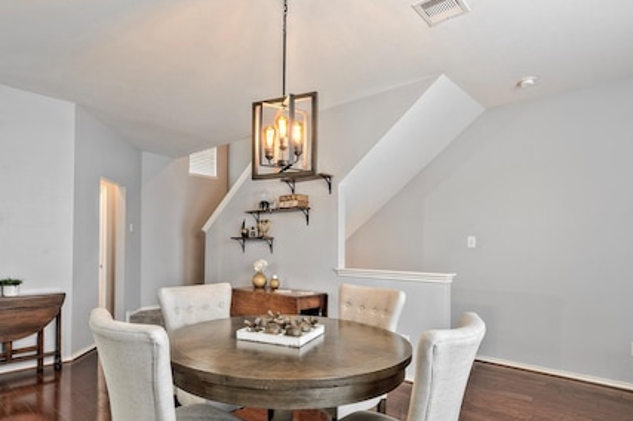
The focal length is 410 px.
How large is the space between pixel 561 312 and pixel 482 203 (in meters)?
1.20

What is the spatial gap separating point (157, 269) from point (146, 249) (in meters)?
0.36

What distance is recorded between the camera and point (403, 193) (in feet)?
15.7

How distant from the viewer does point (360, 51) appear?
3048mm

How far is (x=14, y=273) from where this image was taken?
338cm

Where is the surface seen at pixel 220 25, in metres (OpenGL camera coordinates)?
(-0.62, 1.15, -2.64)

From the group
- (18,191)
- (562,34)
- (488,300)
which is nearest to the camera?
(562,34)

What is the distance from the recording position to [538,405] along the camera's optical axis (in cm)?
300

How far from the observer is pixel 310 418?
8.40 ft

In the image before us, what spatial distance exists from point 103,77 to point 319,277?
104 inches

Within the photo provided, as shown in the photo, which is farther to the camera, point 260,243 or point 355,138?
point 260,243

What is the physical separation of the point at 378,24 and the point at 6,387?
12.5 ft

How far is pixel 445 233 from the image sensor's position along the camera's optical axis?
4.45 metres

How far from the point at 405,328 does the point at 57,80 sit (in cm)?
364

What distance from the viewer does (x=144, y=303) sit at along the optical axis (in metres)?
5.96

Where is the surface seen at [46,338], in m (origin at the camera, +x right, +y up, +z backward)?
(-2.50, -1.19, -3.53)

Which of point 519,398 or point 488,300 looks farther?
point 488,300

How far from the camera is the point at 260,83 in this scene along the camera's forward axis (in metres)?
3.57

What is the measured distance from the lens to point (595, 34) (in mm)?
2911

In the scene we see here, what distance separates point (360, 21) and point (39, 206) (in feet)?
10.3

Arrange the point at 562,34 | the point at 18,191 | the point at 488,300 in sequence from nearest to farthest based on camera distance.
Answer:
the point at 562,34, the point at 18,191, the point at 488,300

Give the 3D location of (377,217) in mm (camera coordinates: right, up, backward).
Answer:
(701, -97, -4969)

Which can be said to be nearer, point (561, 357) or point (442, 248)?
point (561, 357)
